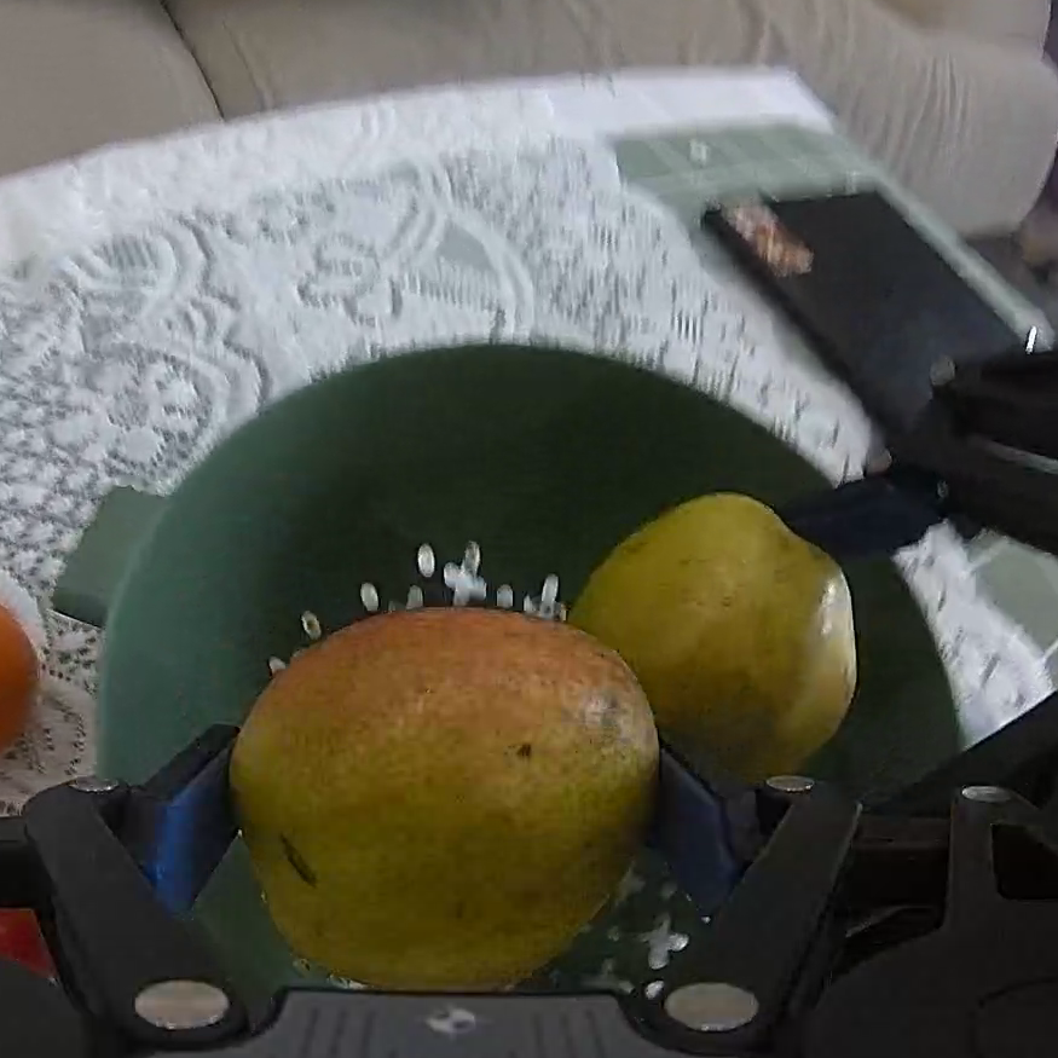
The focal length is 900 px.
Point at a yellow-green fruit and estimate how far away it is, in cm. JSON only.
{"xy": [441, 781], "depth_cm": 11.1}
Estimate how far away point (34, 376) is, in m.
0.312
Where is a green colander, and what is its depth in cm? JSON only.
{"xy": [434, 470], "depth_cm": 25.2}
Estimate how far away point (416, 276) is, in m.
0.369
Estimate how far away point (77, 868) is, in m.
0.080
